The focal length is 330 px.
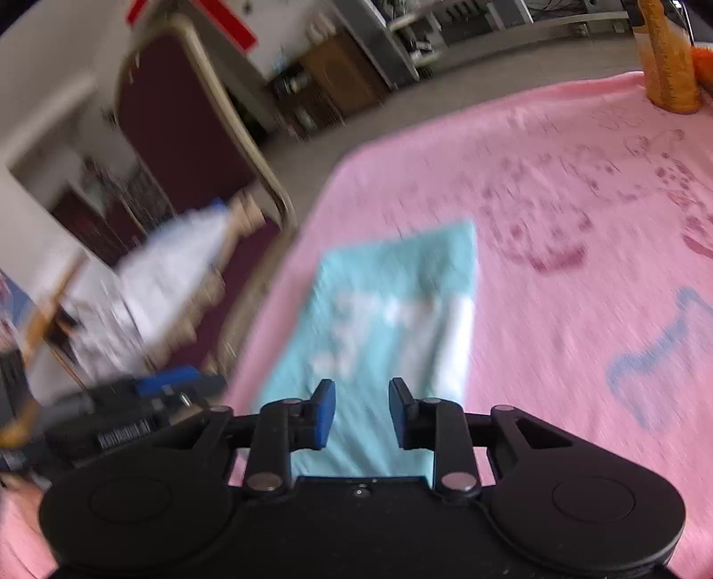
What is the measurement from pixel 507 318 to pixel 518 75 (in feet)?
5.85

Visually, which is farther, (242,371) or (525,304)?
(242,371)

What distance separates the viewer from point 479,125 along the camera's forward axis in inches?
16.75

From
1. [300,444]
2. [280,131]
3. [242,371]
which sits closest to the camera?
[300,444]

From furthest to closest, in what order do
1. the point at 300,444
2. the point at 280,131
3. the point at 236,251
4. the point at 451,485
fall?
the point at 280,131 → the point at 236,251 → the point at 300,444 → the point at 451,485

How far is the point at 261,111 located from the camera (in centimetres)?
314.1

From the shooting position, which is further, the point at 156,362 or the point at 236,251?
the point at 236,251

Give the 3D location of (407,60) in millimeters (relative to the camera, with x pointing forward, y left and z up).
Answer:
(1782, -299, 1672)

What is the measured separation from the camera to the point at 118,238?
2.22 m

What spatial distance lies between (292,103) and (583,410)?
2662 mm

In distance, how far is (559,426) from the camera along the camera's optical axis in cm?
17.0

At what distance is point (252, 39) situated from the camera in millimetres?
1983

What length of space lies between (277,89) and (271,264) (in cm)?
233.0

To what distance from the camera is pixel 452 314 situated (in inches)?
10.28

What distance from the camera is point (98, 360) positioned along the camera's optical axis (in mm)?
347

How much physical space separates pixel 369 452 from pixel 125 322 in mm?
342

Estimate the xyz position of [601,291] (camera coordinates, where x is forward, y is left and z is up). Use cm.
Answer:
(20.0, -17.7, 1.1)

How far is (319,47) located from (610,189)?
224.1 centimetres

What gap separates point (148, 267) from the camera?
376 mm

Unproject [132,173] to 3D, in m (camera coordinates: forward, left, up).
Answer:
(3.658, 3.344, 1.936)

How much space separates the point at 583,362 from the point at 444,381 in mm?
100

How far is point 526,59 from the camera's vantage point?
1388mm

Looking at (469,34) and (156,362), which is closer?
(156,362)
